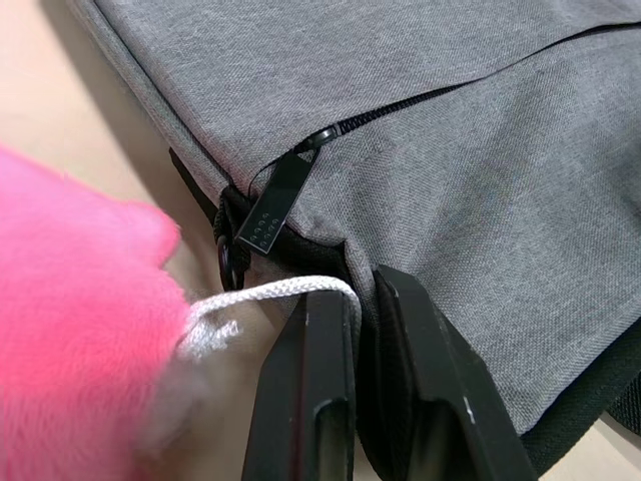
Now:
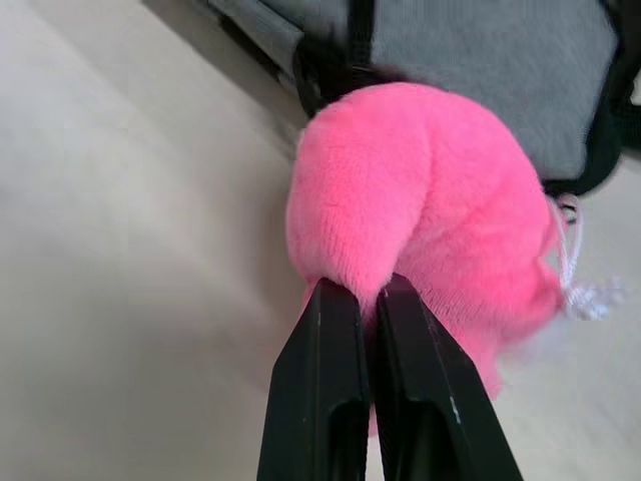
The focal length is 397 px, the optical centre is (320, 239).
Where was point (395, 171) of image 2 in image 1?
out of view
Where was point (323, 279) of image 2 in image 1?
on the gripper
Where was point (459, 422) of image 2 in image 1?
on the gripper
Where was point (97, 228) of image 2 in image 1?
out of view
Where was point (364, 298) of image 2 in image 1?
moved
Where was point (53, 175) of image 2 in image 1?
out of view
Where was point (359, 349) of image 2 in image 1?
on the gripper
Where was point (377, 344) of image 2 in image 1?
on the gripper
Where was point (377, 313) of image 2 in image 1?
on the gripper
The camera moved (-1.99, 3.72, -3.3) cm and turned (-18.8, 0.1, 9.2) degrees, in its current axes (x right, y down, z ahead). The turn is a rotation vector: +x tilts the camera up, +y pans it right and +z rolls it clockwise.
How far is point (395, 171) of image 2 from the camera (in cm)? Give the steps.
In image 1: out of view, so can't triangulate
Estimated depth ≈ 9.1 cm
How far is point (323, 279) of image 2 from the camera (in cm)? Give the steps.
In image 1: it moves with the camera, so can't triangulate
Estimated depth ≈ 8.2 cm
